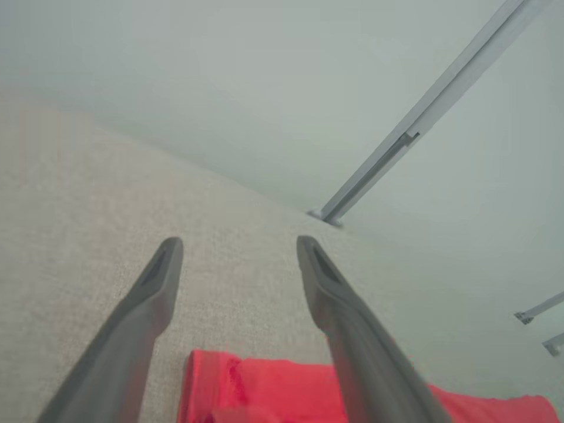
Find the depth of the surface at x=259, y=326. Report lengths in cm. ~19.6 cm
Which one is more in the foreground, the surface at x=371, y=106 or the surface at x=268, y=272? the surface at x=268, y=272
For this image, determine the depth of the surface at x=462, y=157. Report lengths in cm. ~71.6 cm
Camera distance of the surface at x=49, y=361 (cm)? ~11.3 cm
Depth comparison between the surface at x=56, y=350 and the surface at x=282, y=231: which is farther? the surface at x=282, y=231
